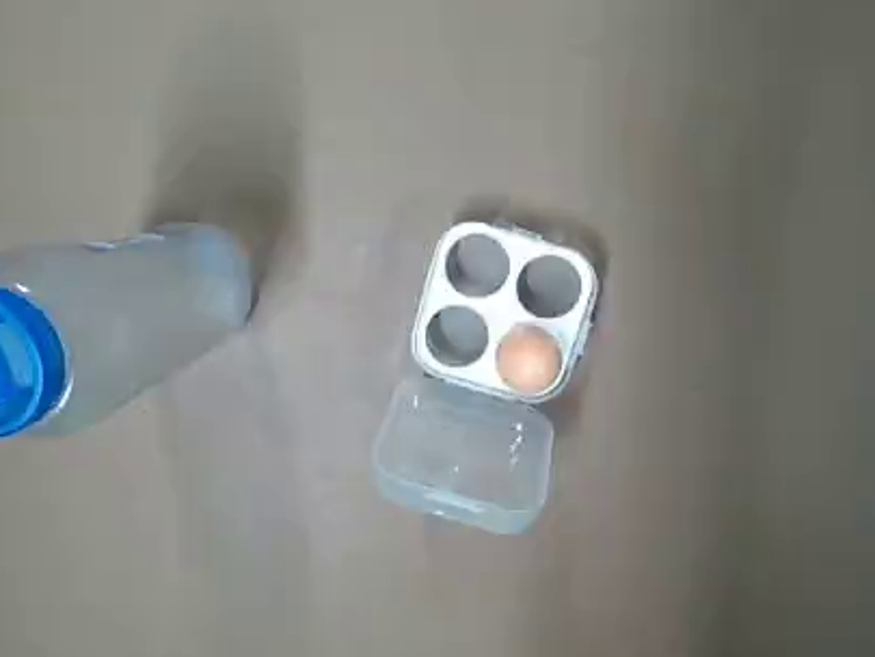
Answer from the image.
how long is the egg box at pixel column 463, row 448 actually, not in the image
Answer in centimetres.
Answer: 18.1
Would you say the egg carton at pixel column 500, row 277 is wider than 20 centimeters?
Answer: No.
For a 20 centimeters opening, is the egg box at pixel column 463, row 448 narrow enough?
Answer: Yes.
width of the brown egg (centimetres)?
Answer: 4.0
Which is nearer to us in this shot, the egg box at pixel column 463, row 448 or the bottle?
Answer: bottle
